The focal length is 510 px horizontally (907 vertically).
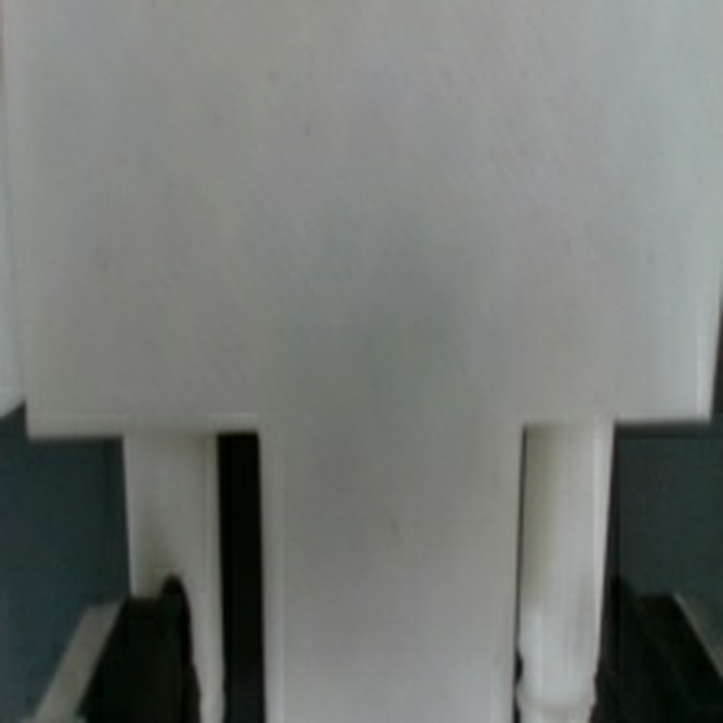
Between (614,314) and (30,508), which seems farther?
(30,508)

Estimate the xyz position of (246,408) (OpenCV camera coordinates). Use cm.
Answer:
(-1.7, 0.4, 7.3)

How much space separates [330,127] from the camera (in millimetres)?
70

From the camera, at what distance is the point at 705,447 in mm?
115

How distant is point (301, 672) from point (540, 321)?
1.85 inches

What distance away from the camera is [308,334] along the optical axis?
0.073 metres

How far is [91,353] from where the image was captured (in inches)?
2.80

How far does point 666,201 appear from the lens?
76 mm

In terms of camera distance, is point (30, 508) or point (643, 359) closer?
point (643, 359)

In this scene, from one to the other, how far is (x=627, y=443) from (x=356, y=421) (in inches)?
2.75

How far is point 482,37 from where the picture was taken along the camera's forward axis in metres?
0.071

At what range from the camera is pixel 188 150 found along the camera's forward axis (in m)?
0.069

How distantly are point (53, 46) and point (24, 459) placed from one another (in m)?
0.052

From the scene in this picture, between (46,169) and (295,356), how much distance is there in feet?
0.117

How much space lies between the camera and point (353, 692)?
0.261 ft

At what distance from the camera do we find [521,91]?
7.2cm

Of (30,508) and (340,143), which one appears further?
(30,508)

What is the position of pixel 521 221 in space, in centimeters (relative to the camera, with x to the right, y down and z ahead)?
(2.2, -1.1, 7.4)

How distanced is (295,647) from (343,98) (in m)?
0.046

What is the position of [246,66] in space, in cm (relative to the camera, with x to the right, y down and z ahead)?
(-1.6, -2.2, 6.8)
